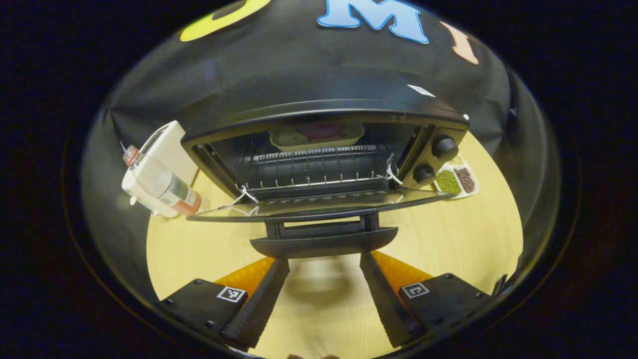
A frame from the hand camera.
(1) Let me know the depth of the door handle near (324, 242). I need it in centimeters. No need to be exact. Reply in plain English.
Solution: Estimated at 10 cm.
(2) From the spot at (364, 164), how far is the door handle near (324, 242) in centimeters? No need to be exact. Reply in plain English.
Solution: Roughly 17 cm.
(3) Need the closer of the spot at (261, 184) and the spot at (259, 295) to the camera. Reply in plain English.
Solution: Going with the spot at (259, 295).
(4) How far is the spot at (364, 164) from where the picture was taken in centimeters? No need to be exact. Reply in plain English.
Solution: Depth: 24 cm.
